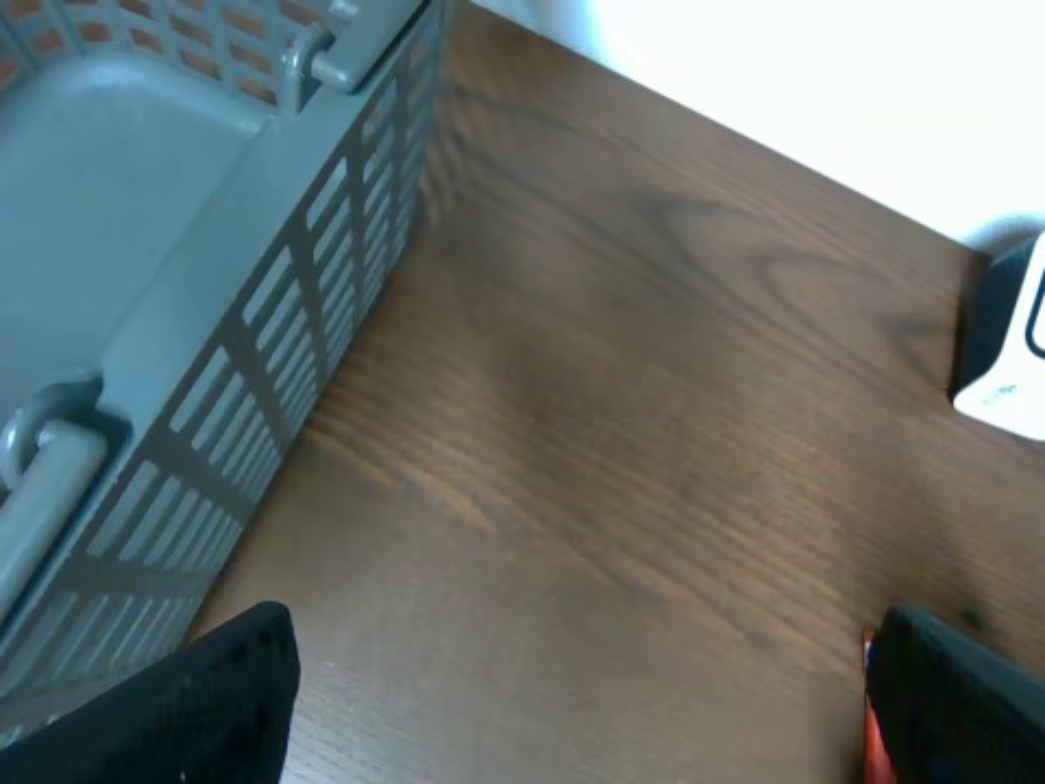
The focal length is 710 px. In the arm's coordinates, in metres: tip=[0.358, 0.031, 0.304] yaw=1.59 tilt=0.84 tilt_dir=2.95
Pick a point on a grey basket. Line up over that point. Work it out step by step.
Grey basket: at (149, 197)
Spot straight below the gripper: (442, 651)
Offset right in the picture ≈ -0.191 m
Offset up in the picture ≈ 0.251 m
Picture right, in the arm's axes = (cos(yaw), sin(yaw)) = (cos(1.59), sin(1.59)) = (-0.019, 1.000)
Picture up, in the arm's axes = (-sin(yaw), cos(yaw)) = (-1.000, -0.019)
Move = offset right × picture right + offset up × picture up = -0.191 × (-0.019, 1.000) + 0.251 × (-1.000, -0.019) = (-0.247, -0.196) m
Target = tip + move = (0.358, 0.031) + (-0.247, -0.196) = (0.111, -0.165) m
Distance to move = √((-0.247)² + (-0.196)²) = 0.315 m
Lined up to begin with (within 0.02 m)? 0.315 ≥ 0.02, so no
